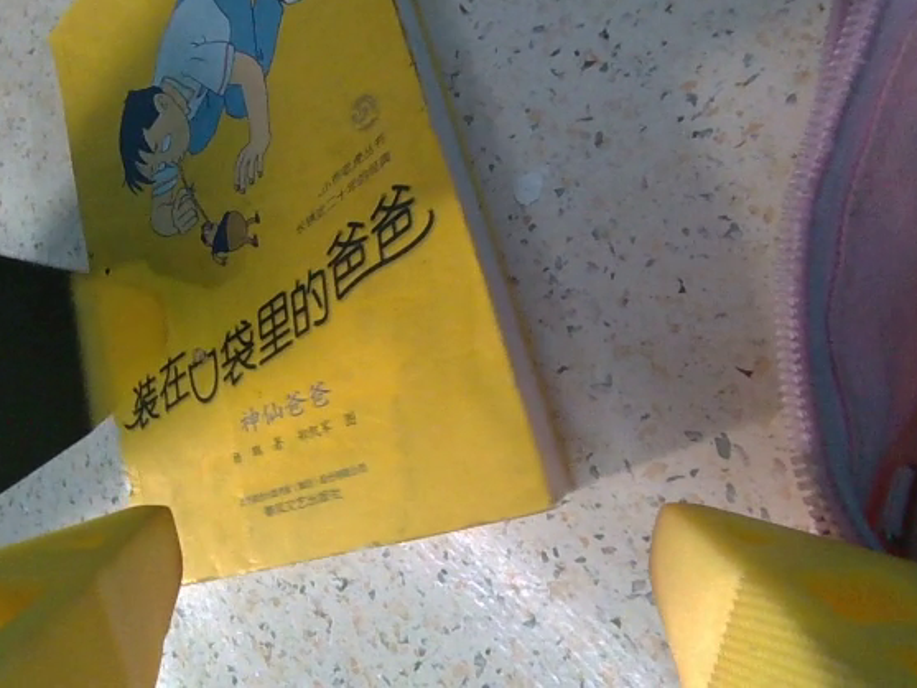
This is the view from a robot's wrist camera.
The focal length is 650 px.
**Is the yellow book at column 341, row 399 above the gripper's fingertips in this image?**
yes

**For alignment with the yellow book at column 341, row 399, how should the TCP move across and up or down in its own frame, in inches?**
0.7 inches to the left, 1.0 inches down

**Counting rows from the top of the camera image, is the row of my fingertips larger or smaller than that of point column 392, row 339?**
larger

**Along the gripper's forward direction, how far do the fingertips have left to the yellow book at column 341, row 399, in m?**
0.071 meters

